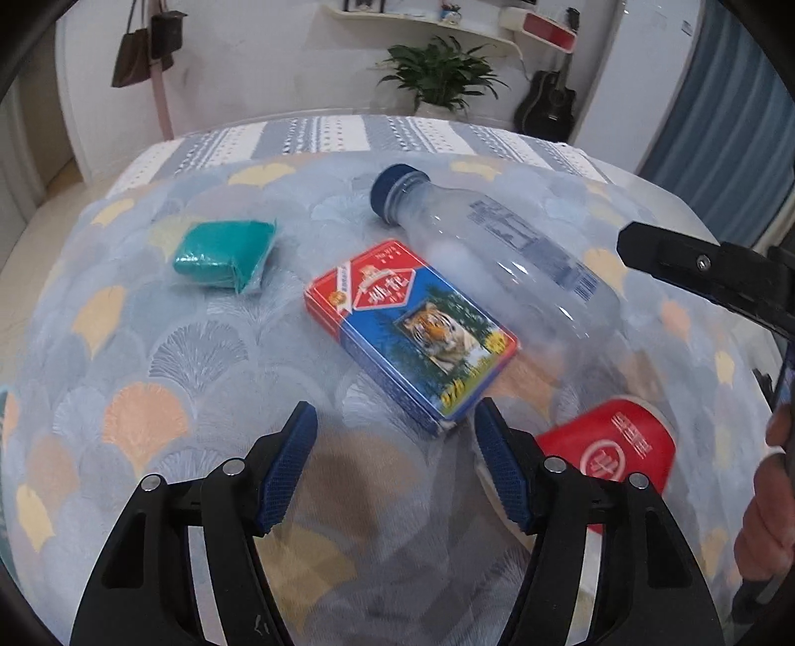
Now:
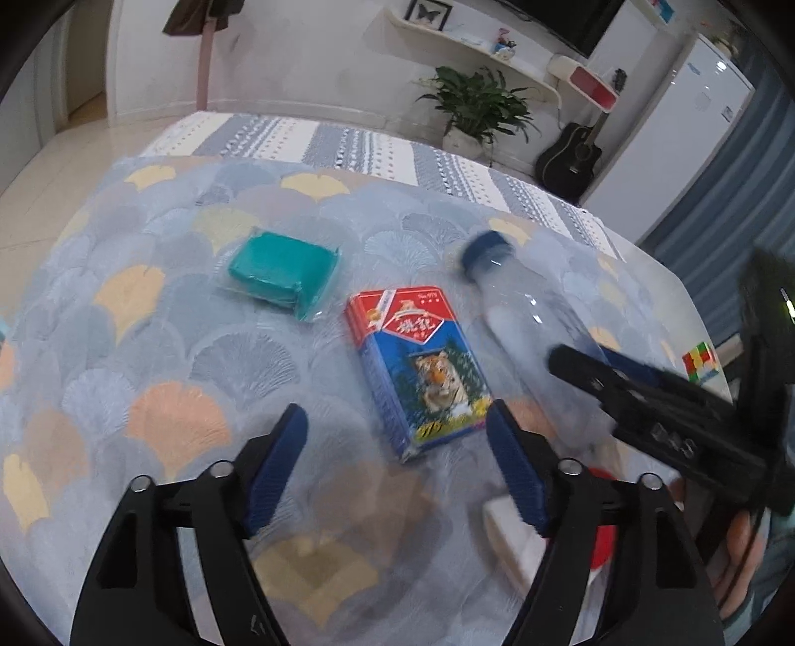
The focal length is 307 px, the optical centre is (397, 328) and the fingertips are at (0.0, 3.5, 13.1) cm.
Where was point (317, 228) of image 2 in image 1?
[261, 210]
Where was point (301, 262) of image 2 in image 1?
[236, 238]
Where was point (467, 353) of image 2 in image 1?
[455, 293]
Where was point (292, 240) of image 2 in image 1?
[227, 222]
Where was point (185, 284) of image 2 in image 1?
[143, 293]
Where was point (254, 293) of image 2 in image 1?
[198, 281]
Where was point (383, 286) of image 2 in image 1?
[335, 259]
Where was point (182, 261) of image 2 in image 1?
[140, 273]
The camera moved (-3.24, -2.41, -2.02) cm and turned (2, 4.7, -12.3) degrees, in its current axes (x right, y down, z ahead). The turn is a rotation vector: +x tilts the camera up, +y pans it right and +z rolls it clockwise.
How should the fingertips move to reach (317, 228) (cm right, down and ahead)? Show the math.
Match in image 1: (261, 210)
Lens distortion: too large to triangulate
Depth ~ 20.0 cm
Right of the camera ~ -5.6 cm
Down from the camera ~ -6.9 cm
From the fingertips = (right, down, depth) - fingertips = (-5.6, -6.9, 20.0) - (0.0, 3.5, 13.1) = (-5.6, -10.4, 6.9) cm
Is that point where the fingertips would close? no
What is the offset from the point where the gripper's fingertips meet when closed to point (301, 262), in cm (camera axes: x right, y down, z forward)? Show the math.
Match in image 1: (236, 238)
Lens distortion: too large to triangulate
Depth ~ 15.2 cm
Right of the camera ~ -5.0 cm
Down from the camera ~ -3.5 cm
From the fingertips = (right, down, depth) - fingertips = (-5.0, -3.5, 15.2) - (0.0, 3.5, 13.1) = (-5.0, -7.0, 2.1) cm
Is that point where the fingertips would close? no
